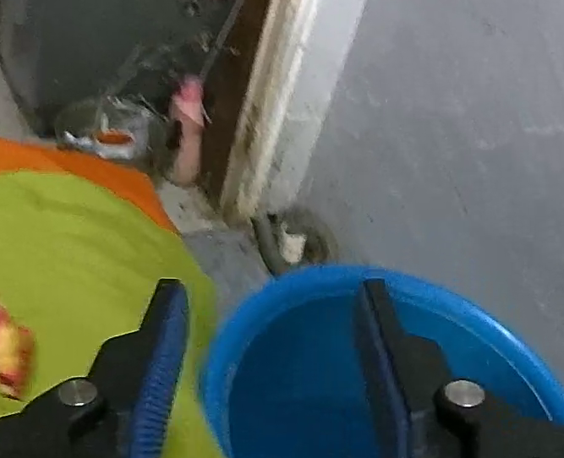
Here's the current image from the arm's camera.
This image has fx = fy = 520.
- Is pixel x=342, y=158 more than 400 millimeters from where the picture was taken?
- Yes
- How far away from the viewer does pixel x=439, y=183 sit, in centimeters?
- Around 77.2 centimeters
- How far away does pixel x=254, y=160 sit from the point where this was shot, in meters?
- Around 0.969 meters
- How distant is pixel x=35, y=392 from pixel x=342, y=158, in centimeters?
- Around 81.9 centimeters
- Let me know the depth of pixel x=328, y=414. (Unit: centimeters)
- Around 45.1 centimeters
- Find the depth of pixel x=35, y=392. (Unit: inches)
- Around 6.7 inches
